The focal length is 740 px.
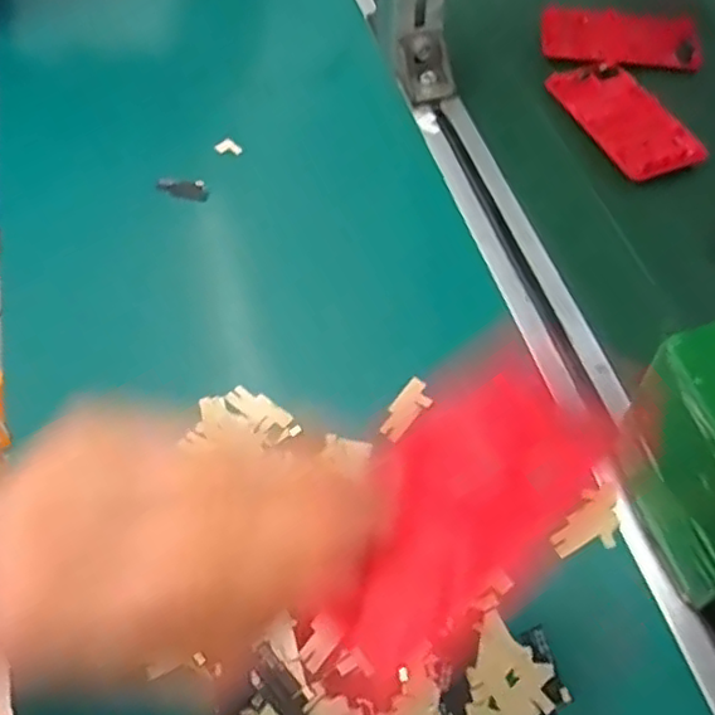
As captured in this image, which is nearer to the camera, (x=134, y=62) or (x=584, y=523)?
(x=584, y=523)

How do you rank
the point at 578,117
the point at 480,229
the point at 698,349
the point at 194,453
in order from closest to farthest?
1. the point at 194,453
2. the point at 698,349
3. the point at 480,229
4. the point at 578,117

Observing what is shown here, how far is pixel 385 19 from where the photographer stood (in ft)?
1.772

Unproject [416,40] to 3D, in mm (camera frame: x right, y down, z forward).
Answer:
(43, -232, 541)

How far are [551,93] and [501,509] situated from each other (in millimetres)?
323

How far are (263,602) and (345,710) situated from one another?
189 mm

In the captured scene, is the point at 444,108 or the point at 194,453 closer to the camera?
the point at 194,453

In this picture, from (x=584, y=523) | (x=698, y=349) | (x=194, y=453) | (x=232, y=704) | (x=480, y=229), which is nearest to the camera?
(x=194, y=453)

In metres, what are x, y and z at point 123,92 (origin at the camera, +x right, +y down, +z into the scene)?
(-0.190, -0.215, 0.600)

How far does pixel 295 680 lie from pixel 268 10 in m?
0.529

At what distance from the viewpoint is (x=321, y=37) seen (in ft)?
1.992

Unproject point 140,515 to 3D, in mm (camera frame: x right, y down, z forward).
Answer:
(-51, 37, 176)

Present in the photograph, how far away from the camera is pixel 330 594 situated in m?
0.179

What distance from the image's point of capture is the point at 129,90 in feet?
1.971

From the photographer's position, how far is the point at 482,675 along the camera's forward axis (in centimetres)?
34.0

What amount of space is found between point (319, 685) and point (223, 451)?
19.9 centimetres

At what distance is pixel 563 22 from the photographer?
1.851 ft

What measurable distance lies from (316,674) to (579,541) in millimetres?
144

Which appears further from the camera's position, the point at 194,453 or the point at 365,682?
the point at 365,682

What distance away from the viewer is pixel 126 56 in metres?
0.620

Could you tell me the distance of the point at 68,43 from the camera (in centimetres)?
62.5

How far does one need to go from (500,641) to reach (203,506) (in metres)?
0.222

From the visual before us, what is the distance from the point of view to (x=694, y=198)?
1.687ft
